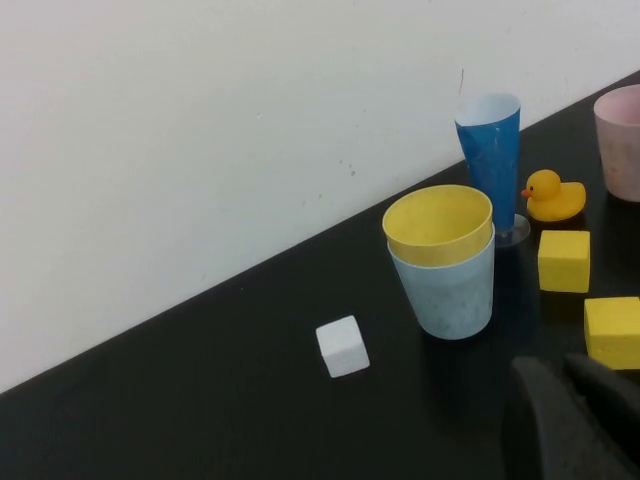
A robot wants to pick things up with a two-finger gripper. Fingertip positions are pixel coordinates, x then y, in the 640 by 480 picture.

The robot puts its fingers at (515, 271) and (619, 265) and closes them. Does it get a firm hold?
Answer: No

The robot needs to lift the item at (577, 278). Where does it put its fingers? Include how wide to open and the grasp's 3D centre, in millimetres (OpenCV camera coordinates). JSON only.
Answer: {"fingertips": [[530, 283], [600, 264]], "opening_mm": 58, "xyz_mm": [202, 23, 508]}

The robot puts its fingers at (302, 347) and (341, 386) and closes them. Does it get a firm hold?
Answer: No

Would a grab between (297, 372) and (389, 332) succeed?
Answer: No

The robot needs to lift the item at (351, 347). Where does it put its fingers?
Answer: [[312, 362], [376, 341]]

